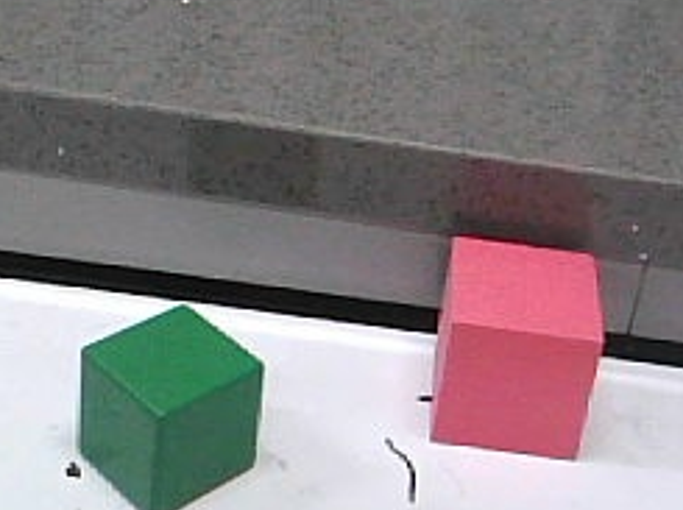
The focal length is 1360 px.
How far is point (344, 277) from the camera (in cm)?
60.1
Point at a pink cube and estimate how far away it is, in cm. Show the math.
Position in the image: (517, 358)
Opposite edges: (505, 450), (532, 248)
Apparent size = √((532 - 505)² + (450 - 248)²) = 204 px
Real size ≈ 8.1 cm
Distance = focal length · real size / apparent size = 1360 · 8.1 / 204 = 54.0 cm
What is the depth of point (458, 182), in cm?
57.0
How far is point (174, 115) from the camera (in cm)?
56.4
